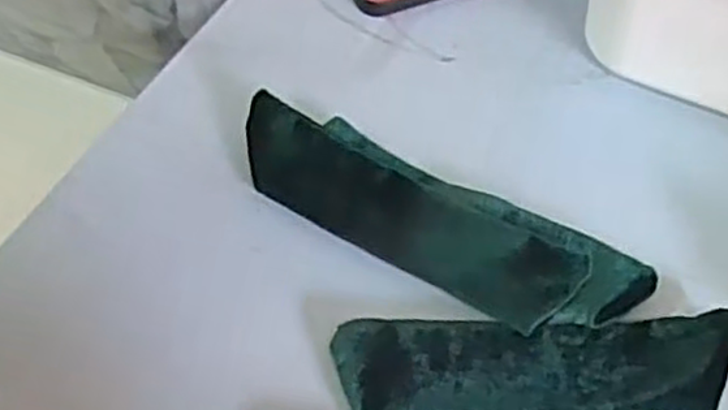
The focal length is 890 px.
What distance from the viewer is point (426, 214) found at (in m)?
0.41

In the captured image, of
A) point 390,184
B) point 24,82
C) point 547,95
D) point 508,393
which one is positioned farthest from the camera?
point 24,82

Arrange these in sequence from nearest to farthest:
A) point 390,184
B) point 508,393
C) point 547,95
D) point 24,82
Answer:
point 508,393
point 390,184
point 547,95
point 24,82

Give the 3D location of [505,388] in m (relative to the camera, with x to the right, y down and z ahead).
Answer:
(0.059, 0.076, 0.373)

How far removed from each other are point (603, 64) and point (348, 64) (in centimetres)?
13.7

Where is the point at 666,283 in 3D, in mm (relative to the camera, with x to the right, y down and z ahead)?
(140, 37, 406)

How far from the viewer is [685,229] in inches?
16.48

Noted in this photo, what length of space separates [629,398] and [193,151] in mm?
230

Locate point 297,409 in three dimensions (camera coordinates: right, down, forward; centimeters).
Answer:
(-2.6, 8.3, 37.4)

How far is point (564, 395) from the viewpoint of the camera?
0.37 m

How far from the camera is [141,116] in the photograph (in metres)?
0.45

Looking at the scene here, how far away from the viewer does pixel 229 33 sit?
0.49 m

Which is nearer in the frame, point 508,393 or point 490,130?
point 508,393

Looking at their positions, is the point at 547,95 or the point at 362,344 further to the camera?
the point at 547,95

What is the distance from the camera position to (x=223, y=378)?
38.5 centimetres

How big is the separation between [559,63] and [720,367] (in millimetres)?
185

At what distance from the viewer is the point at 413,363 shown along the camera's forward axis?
378 millimetres

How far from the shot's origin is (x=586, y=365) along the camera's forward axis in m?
0.38

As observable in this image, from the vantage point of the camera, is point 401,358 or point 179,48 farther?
point 179,48

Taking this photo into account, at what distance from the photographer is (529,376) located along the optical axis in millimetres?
374

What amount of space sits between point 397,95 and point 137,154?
132 mm

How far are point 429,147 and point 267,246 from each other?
9.4 cm

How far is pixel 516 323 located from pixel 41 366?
0.649 ft
